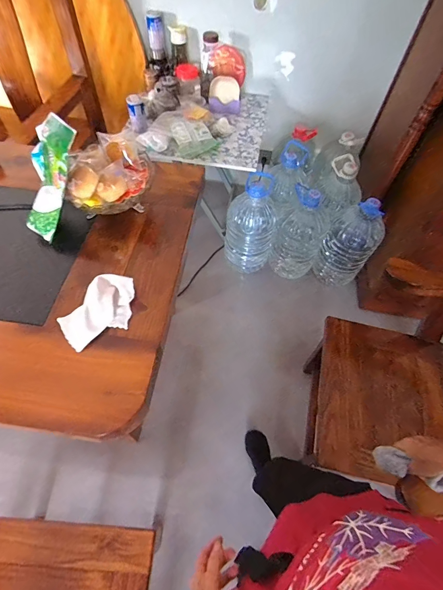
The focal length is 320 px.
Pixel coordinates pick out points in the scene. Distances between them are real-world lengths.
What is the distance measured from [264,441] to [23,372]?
33.97 inches

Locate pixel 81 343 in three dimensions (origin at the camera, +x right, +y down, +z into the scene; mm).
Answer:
(-275, 95, 623)

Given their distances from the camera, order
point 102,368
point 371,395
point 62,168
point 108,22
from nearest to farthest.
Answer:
point 102,368, point 62,168, point 371,395, point 108,22

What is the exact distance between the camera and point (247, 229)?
4.530 feet

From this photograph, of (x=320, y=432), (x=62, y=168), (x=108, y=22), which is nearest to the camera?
(x=62, y=168)

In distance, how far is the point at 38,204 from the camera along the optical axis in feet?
2.486

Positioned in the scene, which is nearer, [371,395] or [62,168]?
[62,168]

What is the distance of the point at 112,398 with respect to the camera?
1.904ft

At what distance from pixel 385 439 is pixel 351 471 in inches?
6.05

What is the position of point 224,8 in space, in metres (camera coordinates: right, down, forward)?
(0.014, -1.186, 1.309)

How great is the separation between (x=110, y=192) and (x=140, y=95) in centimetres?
79.7

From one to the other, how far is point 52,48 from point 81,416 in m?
1.695

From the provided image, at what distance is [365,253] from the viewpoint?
1405mm

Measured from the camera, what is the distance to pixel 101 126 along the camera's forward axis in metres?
1.510

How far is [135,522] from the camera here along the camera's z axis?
109.8 centimetres

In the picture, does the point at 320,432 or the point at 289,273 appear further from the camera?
the point at 289,273

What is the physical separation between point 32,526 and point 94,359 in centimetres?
46.6

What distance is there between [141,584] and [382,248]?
1434 millimetres

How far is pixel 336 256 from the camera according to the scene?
1.446 meters

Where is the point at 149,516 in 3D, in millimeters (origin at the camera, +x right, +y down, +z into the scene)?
(-252, 779, 1109)

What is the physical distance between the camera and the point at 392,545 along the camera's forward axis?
0.265 meters

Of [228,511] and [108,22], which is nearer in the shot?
[228,511]

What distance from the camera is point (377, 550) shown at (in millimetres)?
267
